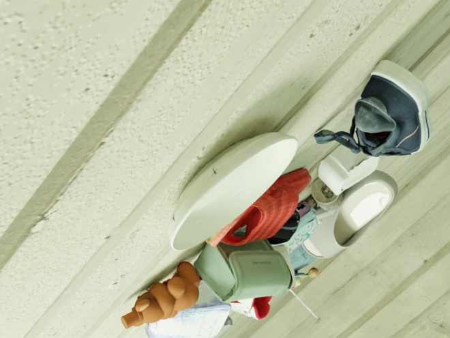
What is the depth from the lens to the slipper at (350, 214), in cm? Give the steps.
Edges: (390, 176), (313, 255)
Actual span across the line of sight ≈ 23.0 cm
Apparent span = √((390 - 313)² + (255 - 176)²) = 110 px
Focal length ≈ 630 px
Depth = focal length · actual span / apparent span = 630 · 23.0 / 110 = 131.7 cm
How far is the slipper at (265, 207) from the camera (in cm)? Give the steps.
Edges: (215, 246), (303, 167)
Actual span across the line of sight ≈ 17.5 cm
Apparent span = √((303 - 215)² + (246 - 167)²) = 118 px
Depth = focal length · actual span / apparent span = 630 · 17.5 / 118 = 93.4 cm
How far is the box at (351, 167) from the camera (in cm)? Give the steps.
Edges: (334, 195), (378, 157)
Actual span across the line of sight ≈ 10.1 cm
Apparent span = √((378 - 334)² + (195 - 157)²) = 58 px
Depth = focal length · actual span / apparent span = 630 · 10.1 / 58 = 109.7 cm
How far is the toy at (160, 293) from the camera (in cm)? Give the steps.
Edges: (125, 328), (197, 272)
Actual span across the line of sight ≈ 13.2 cm
Apparent span = √((197 - 125)² + (328 - 272)²) = 91 px
Depth = focal length · actual span / apparent span = 630 · 13.2 / 91 = 91.4 cm
